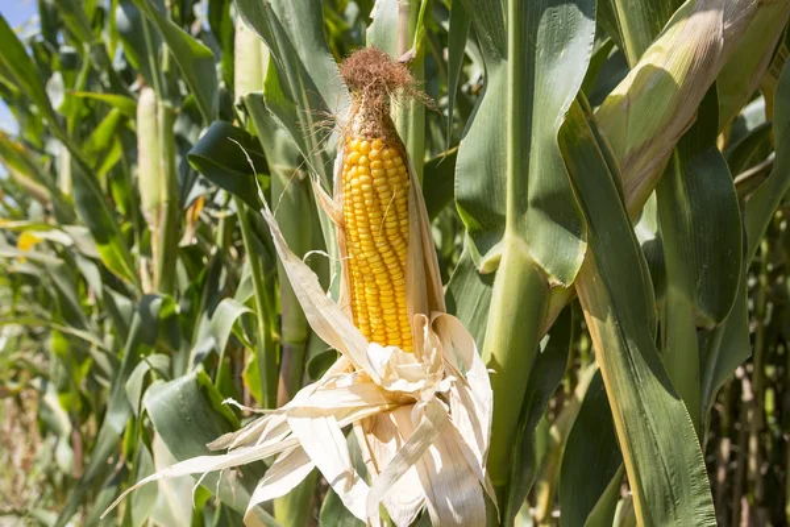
From the image, the width of the green stem seen at [511, 347] is estimated at 36 mm.
The corn cob seen at [377, 214] is approximately 42 mm in width.
The corn cob seen at [377, 214] sits 776 mm from the camera.
Based on the photo, the length of the corn cob seen at [377, 214] is estimated at 204 mm.
The estimated depth of the green stem seen at [511, 347] from the camera is 797 mm.
